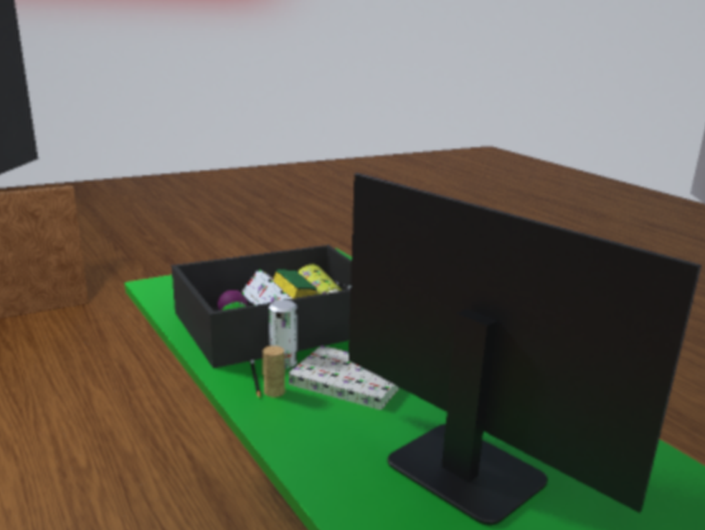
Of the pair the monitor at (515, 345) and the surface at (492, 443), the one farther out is the surface at (492, 443).
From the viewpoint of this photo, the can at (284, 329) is 53.9 inches away.
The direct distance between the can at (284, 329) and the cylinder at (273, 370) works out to 4.4 inches.
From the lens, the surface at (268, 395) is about 51.3 inches away.
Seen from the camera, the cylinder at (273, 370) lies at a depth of 50.5 inches.
